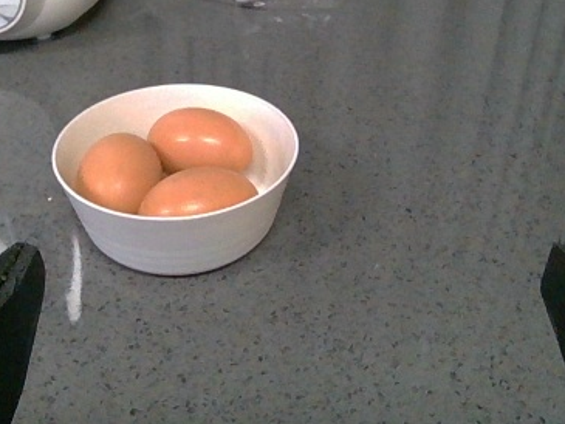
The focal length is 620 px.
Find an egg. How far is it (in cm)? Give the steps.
Position in the image: (197, 191)
Opposite edges: (144, 196), (253, 184)
Span in pixels = sqrt((253 - 144)^2 + (196 - 184)^2) = 110 px
True span ≈ 5.0 cm
Depth = focal length * true span / span in pixels = 620 * 5.0 / 110 = 28.2 cm
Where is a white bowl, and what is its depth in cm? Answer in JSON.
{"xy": [194, 245], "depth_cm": 26.4}
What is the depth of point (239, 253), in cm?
28.5
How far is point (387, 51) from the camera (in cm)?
50.0
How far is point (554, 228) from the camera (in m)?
0.312
